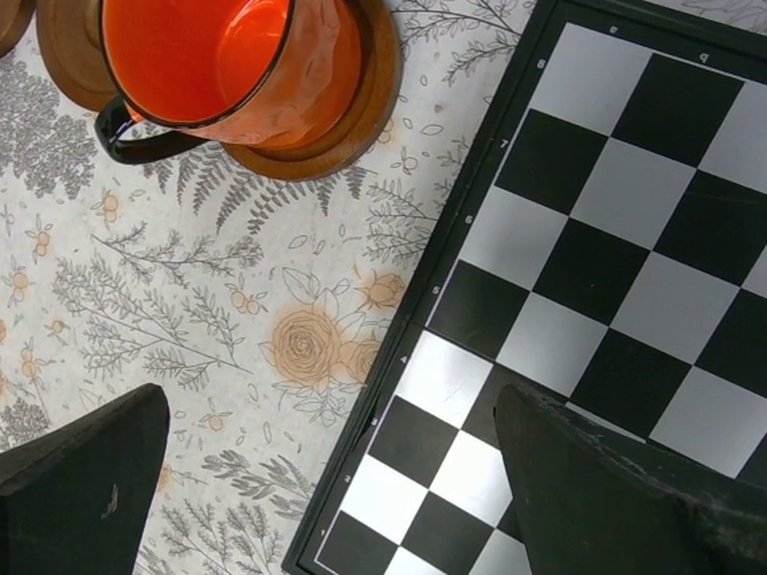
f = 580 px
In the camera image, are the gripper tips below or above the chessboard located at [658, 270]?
In the camera image, the gripper tips are below the chessboard located at [658, 270].
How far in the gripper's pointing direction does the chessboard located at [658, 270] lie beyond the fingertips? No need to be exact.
9 centimetres or so.
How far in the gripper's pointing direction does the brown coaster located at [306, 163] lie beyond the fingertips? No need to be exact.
17 centimetres or so.
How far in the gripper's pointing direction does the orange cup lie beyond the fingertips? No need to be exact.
21 centimetres or so.
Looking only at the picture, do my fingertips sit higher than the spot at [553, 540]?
Yes.
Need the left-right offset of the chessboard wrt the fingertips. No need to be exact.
Maybe 13 centimetres right.
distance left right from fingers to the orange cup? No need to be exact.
5 centimetres left, more or less.
